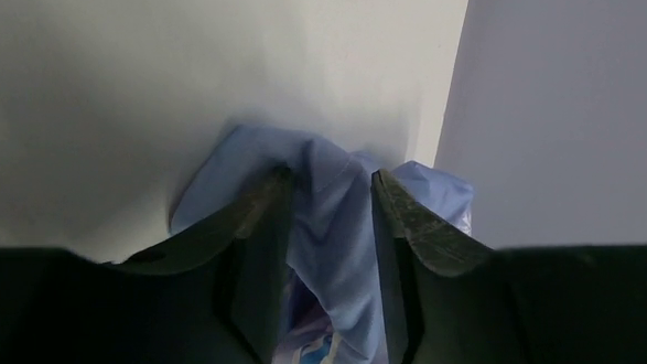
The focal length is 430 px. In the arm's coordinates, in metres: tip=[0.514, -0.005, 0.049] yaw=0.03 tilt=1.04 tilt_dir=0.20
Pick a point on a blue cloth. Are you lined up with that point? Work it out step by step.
Blue cloth: at (328, 244)
Where the gripper would land if lowered straight down: (312, 167)
Offset right in the image: about -0.012 m (measured parallel to the ground, though from here the point appears right of the landing spot)
Offset up in the image: about -0.024 m
Image right, in the arm's axes = (cos(yaw), sin(yaw)) = (cos(0.03), sin(0.03)) = (1.000, 0.030)
Image up, in the arm's axes = (-sin(yaw), cos(yaw)) = (-0.030, 1.000)
Move = offset right * image right + offset up * image up = -0.012 * (1.000, 0.030) + (-0.024) * (-0.030, 1.000) = (-0.011, -0.024) m
Goal = tip + move = (0.514, -0.005) + (-0.011, -0.024) = (0.503, -0.029) m
Distance to move = sqrt((-0.011)^2 + (-0.024)^2) = 0.026 m
Lined up (within 0.02 m)? 0.026 >= 0.02, so no
